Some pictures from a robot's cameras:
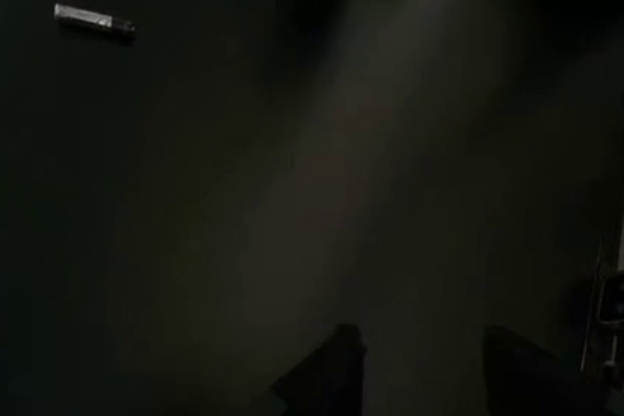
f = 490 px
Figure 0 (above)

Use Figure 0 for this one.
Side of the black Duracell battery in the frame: left.
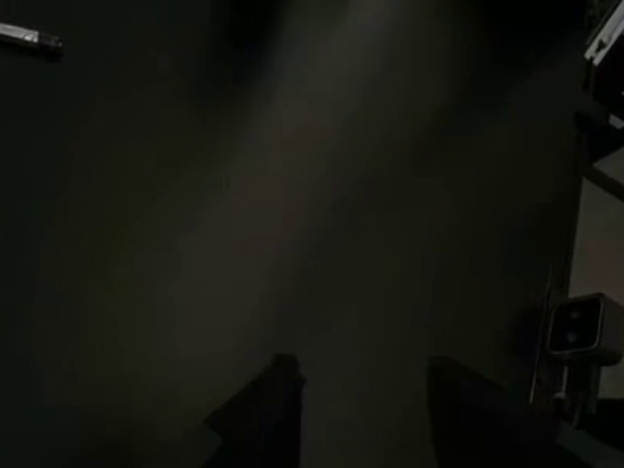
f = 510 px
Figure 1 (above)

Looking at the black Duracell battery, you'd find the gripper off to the right in this shot.
